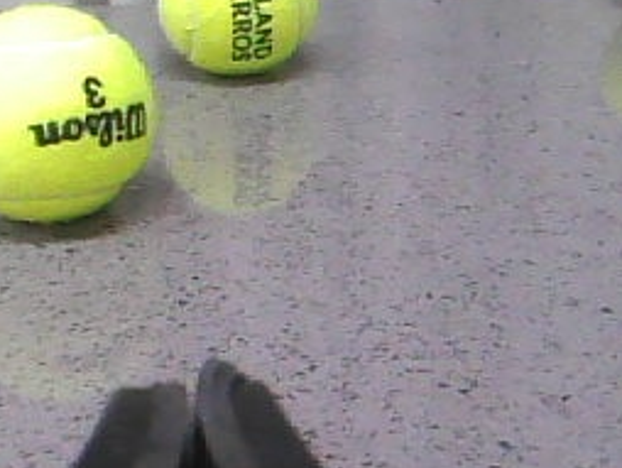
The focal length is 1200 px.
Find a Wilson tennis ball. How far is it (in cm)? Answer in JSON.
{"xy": [42, 91], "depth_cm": 34.6}
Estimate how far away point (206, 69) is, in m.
0.518
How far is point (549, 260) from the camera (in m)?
0.345
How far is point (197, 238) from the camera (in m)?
0.367
